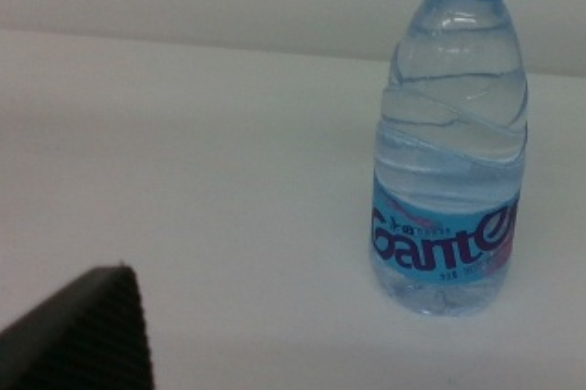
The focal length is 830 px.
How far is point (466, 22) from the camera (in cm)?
31.1
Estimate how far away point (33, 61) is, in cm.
56.4
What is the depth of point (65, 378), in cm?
10.1
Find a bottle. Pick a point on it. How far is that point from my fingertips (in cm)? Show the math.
Where the fingertips would meet: at (456, 339), depth: about 11.9 cm
Bottle: at (451, 127), depth: about 32.9 cm
Forward = object depth - fingertip depth = 32.9 - 11.9 = 21.0 cm
Right of the fingertips: about 1.1 cm
Down from the fingertips: about -2.8 cm
Total distance = sqrt(forward^2 + right^2 + down^2) = sqrt(21.0^2 + 1.1^2 + (-2.8)^2) = 21.2 cm
